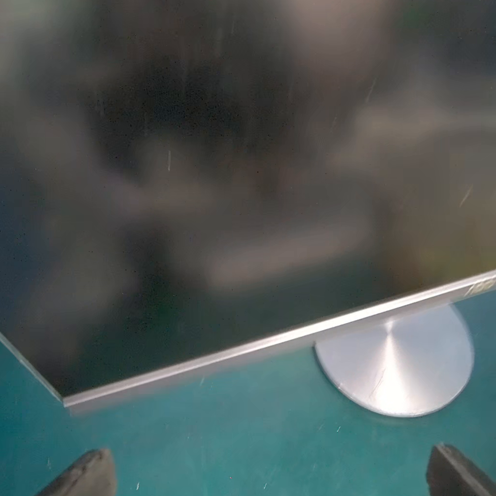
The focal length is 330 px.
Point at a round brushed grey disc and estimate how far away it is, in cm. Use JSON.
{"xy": [400, 366], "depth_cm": 39.0}
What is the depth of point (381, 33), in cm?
11.3
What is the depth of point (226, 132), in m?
0.123
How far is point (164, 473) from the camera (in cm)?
34.9
